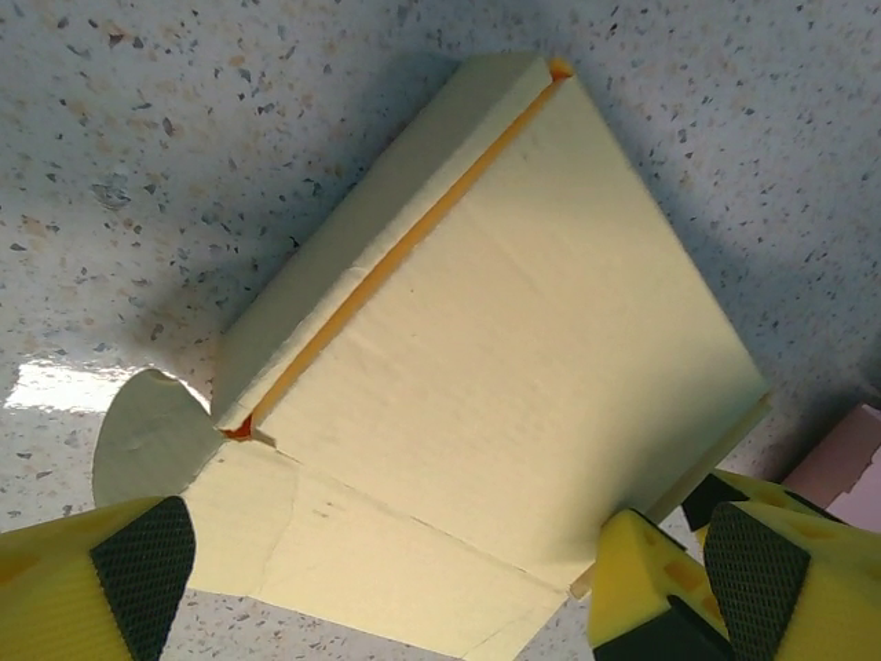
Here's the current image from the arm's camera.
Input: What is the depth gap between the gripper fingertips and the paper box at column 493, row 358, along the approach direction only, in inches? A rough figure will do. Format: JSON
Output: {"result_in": 2}
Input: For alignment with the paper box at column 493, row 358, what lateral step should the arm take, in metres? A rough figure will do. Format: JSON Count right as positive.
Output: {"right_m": 0.01}
